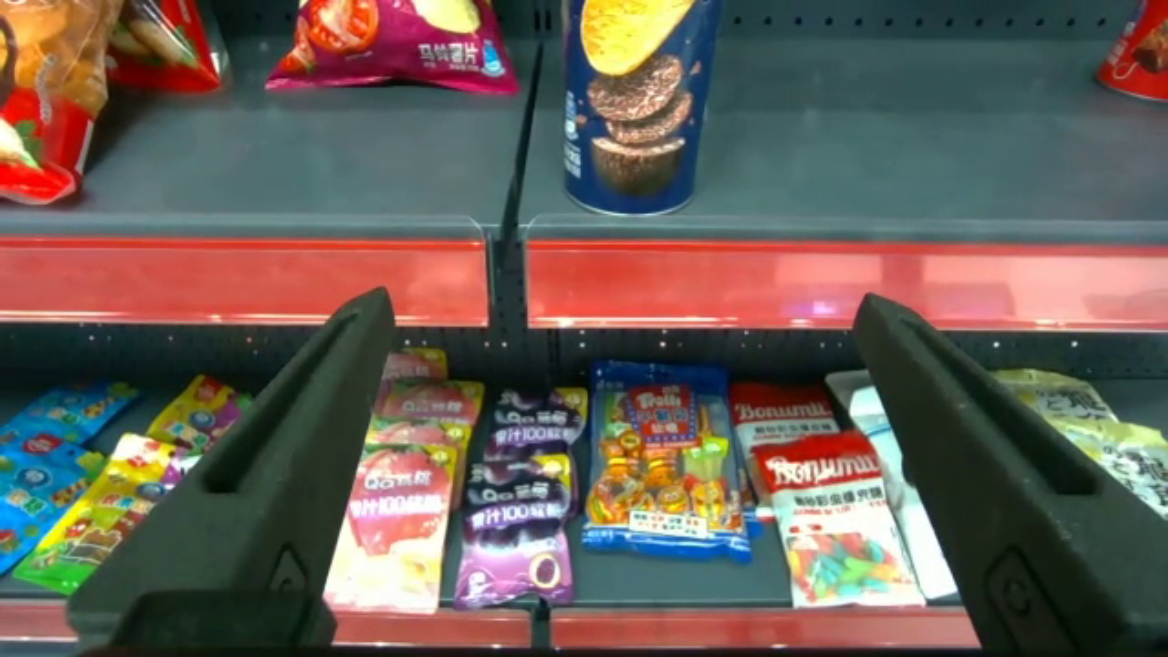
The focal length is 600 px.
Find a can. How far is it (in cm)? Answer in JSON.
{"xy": [639, 44], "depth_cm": 22.2}
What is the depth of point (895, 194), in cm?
29.1
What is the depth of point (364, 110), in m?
0.37
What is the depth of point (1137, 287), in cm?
26.2
